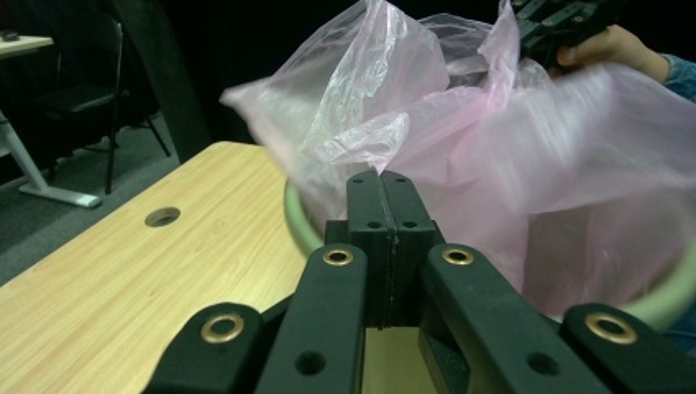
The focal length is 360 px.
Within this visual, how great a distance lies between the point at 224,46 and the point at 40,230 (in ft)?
3.855

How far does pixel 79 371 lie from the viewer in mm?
327

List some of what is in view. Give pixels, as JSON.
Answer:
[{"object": "crumpled film", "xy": [361, 140]}]

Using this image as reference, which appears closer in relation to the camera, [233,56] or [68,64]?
[233,56]

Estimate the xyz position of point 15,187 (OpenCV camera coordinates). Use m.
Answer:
(-1.770, -0.051, 1.882)

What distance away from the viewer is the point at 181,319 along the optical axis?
37.1cm

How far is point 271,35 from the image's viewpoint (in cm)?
125.5

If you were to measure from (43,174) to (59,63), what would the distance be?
0.632m

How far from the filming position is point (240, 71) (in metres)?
1.401

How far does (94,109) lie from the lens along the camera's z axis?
1.695m

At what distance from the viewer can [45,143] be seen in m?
1.975

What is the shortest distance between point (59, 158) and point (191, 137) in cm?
111.7

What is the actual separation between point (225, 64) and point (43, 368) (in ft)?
4.278

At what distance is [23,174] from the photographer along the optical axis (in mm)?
1929

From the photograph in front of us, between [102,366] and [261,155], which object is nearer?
[102,366]

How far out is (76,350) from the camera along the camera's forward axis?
34.6cm

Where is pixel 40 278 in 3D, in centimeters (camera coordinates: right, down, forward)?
(-37.3, 9.8, 42.9)

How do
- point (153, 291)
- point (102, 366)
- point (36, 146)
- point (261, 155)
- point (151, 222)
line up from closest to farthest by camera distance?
point (102, 366)
point (153, 291)
point (151, 222)
point (261, 155)
point (36, 146)
